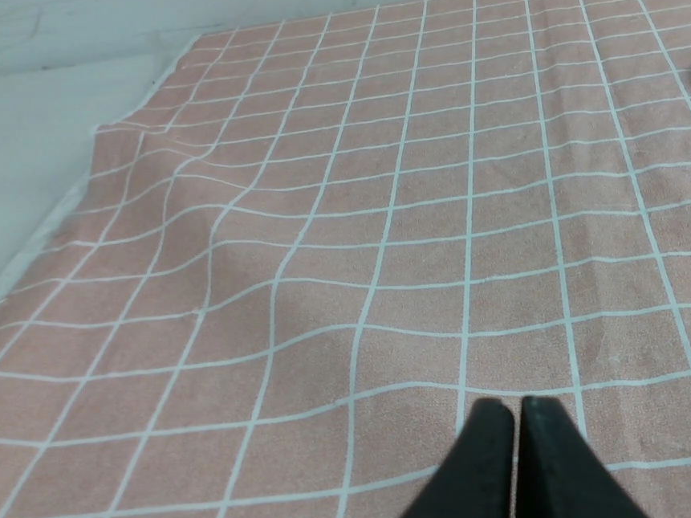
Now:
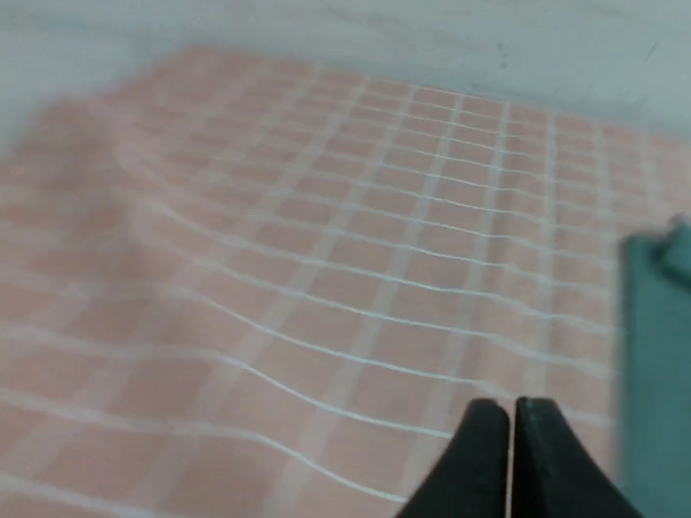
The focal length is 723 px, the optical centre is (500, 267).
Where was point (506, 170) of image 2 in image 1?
[542, 49]
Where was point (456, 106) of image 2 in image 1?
[473, 4]
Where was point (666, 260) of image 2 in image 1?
out of view
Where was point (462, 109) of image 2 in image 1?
[480, 5]
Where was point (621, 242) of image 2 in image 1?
[690, 73]
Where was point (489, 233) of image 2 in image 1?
[547, 116]
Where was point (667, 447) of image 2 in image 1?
out of view
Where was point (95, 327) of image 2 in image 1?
[219, 337]
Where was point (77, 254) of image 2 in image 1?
[179, 279]
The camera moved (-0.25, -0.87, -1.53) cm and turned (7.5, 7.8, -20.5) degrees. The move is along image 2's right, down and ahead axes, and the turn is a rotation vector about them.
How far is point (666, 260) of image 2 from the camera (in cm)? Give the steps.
Match in image 1: out of view, so can't triangulate
Depth by eye ≈ 51.0 cm
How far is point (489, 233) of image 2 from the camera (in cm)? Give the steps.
Match in image 1: (547, 116)
Lens distortion: small
Corrected for the turn = (547, 116) rotated by (-7.5, -7.8, 20.5) degrees = (483, 219)
Parallax in y = 219 − 233 = -14 px
Pixels from centre = 219 − 267 = -48 px
Depth = (focal length × move down − pixels from centre × move ahead) / parallax = (723 × (-0.87) − (-48) × (-1.53)) / (-14) = (-629.01 − 73.44) / (-14) = -702.45 / (-14) = 50.2 cm
